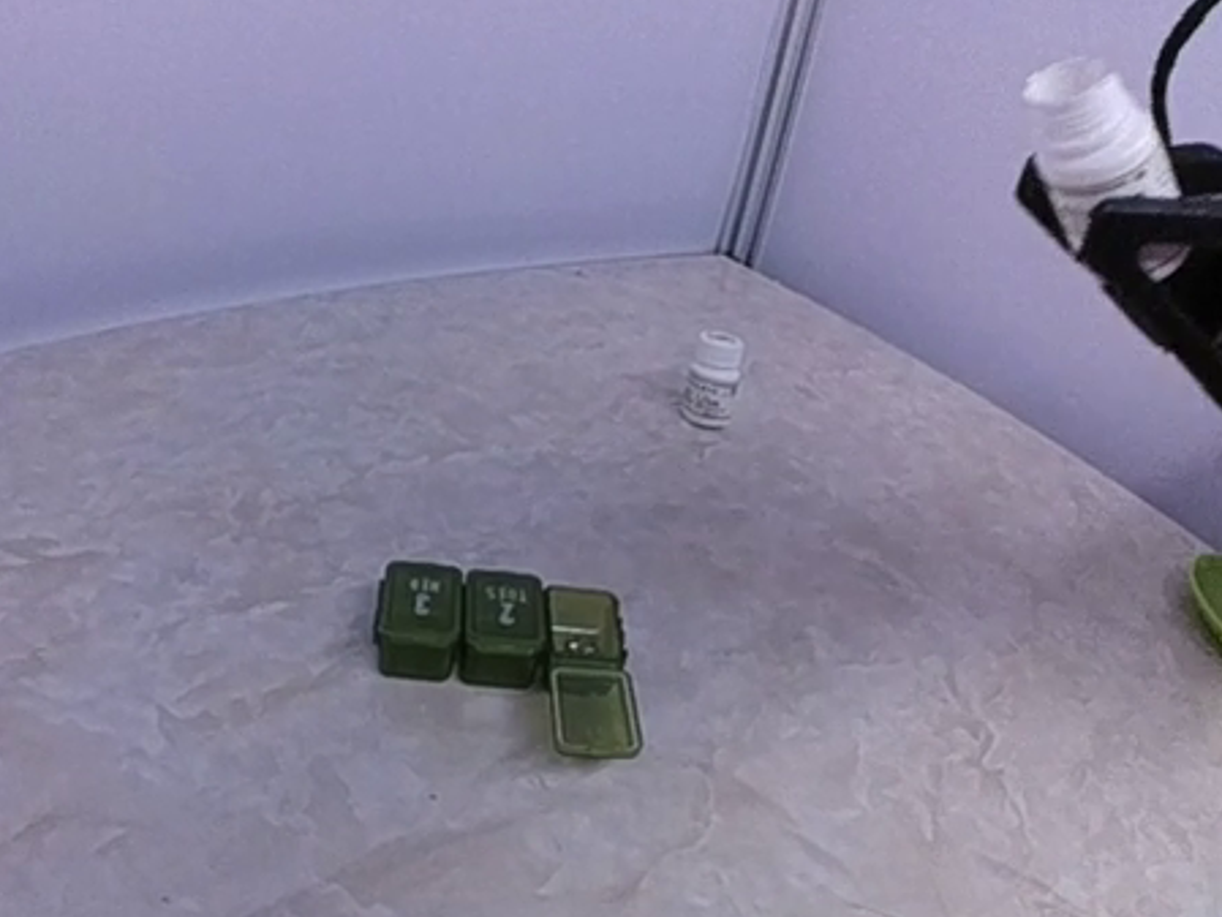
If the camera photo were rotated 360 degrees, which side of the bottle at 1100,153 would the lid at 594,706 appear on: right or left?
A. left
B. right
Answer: A
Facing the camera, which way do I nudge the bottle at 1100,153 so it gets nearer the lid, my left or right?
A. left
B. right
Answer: B
